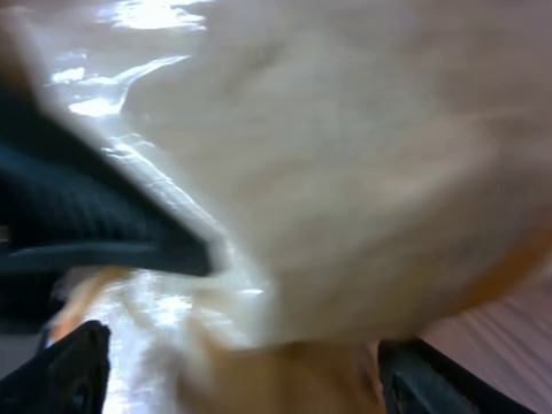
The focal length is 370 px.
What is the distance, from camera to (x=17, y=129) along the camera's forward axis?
7.1 centimetres

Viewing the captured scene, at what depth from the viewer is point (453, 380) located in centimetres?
6.7

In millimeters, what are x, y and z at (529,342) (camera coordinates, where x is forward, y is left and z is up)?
(278, -182, -97)

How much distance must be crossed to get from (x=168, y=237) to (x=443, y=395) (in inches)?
2.40

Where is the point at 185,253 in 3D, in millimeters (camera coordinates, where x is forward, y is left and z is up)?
(84, 21, -11)

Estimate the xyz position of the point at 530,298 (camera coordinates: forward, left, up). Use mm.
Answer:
(282, -186, -67)

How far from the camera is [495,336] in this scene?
0.303 meters

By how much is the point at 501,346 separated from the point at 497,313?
0.025 metres

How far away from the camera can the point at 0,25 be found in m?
0.091

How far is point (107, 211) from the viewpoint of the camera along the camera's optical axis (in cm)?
7.8

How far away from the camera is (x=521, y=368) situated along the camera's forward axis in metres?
0.280

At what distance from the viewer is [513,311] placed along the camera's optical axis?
293 mm

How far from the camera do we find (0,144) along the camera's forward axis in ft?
0.225

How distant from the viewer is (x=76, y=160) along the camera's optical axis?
0.073m
